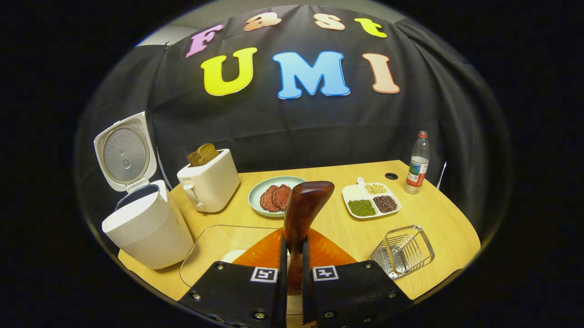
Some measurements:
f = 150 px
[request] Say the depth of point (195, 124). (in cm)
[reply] 64.8 cm
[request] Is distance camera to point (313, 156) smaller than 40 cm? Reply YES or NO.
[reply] NO
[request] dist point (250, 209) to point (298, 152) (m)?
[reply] 0.405 m
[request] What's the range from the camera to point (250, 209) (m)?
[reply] 0.419 m
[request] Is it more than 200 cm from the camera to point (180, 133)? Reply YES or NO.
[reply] NO
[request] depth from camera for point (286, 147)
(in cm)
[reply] 71.0 cm
